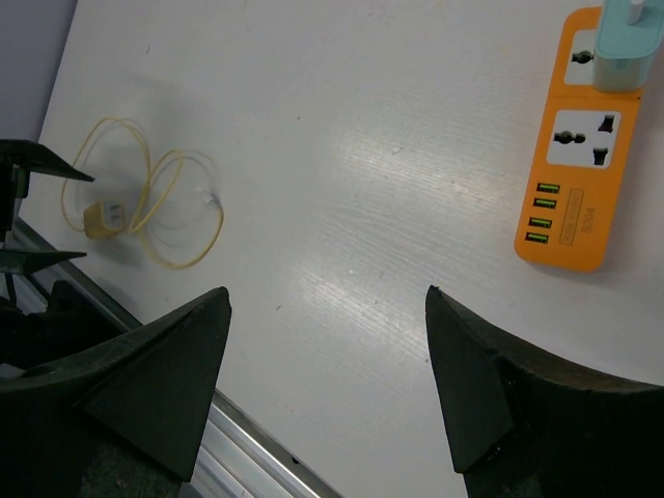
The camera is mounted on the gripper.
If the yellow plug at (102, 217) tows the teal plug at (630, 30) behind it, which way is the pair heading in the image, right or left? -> Left.
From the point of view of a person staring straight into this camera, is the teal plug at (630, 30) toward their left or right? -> Left.
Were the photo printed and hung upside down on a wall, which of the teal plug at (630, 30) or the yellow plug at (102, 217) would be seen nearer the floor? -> The teal plug.
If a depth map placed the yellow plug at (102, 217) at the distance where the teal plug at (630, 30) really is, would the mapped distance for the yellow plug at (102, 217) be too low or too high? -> Too low.
